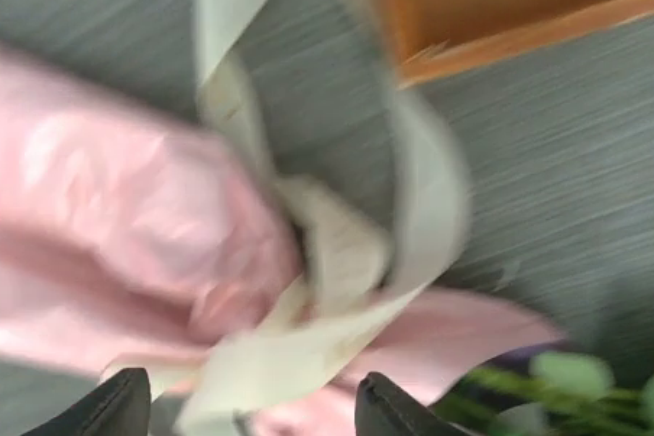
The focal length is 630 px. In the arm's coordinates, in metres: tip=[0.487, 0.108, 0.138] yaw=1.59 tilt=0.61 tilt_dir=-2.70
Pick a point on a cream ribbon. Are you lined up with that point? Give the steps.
Cream ribbon: pixel (274, 364)
Where the gripper would land if lowered straight down: (310, 292)
Offset right in the image ≈ -0.005 m
Offset up in the image ≈ -0.017 m
Image right, in the arm's axes = (cos(yaw), sin(yaw)) = (cos(1.59), sin(1.59)) = (-0.019, 1.000)
Image up, in the arm's axes = (-sin(yaw), cos(yaw)) = (-1.000, -0.019)
Move = offset right × image right + offset up × image up = -0.005 × (-0.019, 1.000) + (-0.017) × (-1.000, -0.019) = (0.017, -0.005) m
Goal = tip + move = (0.487, 0.108) + (0.017, -0.005) = (0.504, 0.103) m
Length of the move = √(0.017² + (-0.005)²) = 0.018 m
Lined up (within 0.02 m)? 0.018 < 0.02, so yes
